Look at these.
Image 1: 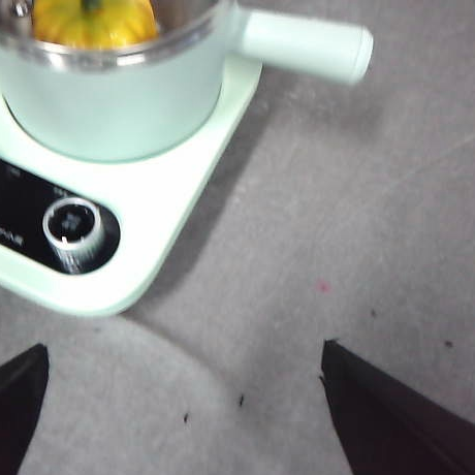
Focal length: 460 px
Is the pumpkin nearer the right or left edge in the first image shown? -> Left
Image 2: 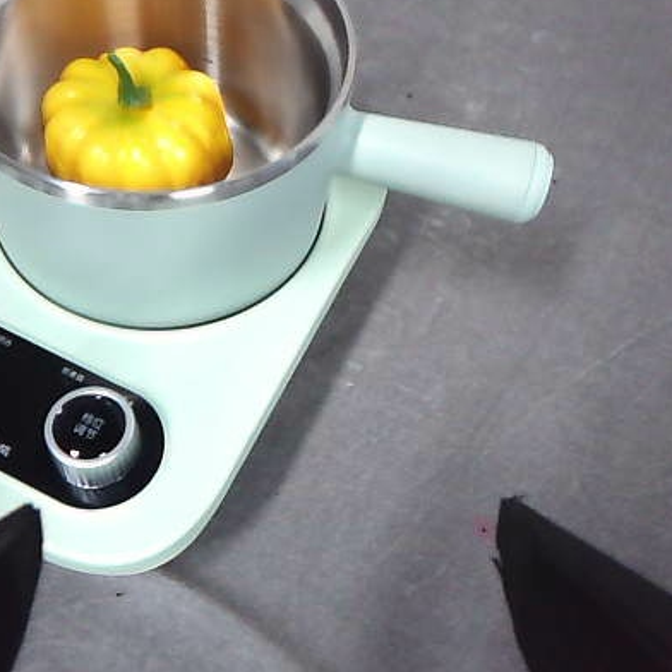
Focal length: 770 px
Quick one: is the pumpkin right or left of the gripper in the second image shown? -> Left
